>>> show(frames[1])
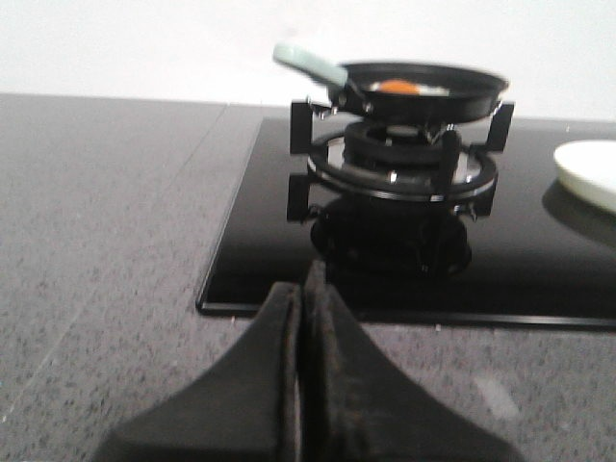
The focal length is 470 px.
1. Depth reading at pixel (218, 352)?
0.222 m
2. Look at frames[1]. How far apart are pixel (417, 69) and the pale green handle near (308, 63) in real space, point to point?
0.217 m
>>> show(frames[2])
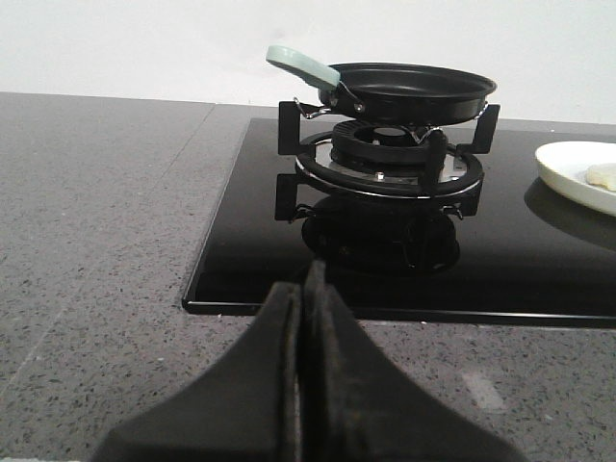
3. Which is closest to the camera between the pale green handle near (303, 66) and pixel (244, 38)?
the pale green handle near (303, 66)
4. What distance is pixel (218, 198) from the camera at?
0.387 m
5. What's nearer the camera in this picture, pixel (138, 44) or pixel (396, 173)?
pixel (396, 173)
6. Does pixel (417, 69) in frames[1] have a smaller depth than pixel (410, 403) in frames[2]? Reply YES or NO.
NO
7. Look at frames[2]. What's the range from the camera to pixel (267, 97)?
0.707 m
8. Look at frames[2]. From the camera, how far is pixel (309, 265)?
0.290 m
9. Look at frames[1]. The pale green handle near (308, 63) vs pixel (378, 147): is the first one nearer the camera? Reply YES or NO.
YES
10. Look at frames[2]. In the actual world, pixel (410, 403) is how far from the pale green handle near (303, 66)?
0.283 m
